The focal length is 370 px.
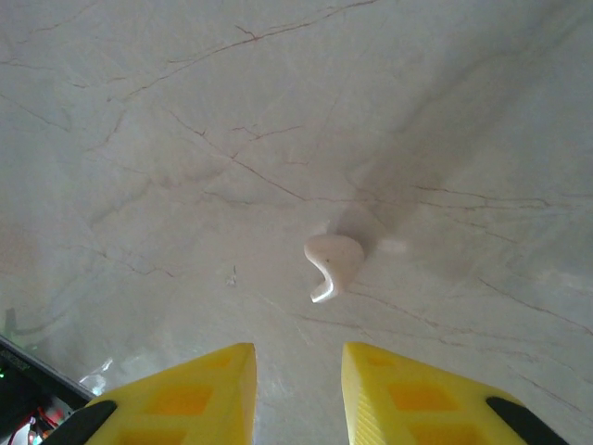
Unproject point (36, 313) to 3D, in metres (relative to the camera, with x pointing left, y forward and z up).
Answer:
(0.203, 0.287, -0.072)

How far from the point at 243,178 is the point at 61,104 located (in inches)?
4.02

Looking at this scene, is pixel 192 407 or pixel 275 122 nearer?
pixel 192 407

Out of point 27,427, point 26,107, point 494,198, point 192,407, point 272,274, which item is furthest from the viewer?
point 27,427

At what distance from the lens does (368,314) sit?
12.6 cm

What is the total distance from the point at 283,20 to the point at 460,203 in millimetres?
69

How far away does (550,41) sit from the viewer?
2.96 inches

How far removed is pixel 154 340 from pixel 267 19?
17.9 cm

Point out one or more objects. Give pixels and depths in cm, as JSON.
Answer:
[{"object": "counter", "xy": [139, 139], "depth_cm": 14.8}, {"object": "cream earbud", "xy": [331, 262], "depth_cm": 11.2}]

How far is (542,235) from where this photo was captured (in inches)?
3.54

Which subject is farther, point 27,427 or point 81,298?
point 27,427

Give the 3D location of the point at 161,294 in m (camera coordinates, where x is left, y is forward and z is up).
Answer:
(0.067, 0.186, -0.036)

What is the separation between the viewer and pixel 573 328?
9.5 cm

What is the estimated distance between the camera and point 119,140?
6.10 inches

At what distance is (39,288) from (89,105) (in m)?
0.176

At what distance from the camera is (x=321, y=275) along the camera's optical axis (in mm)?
129

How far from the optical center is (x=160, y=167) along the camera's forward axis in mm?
149

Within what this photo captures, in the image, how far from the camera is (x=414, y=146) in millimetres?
97
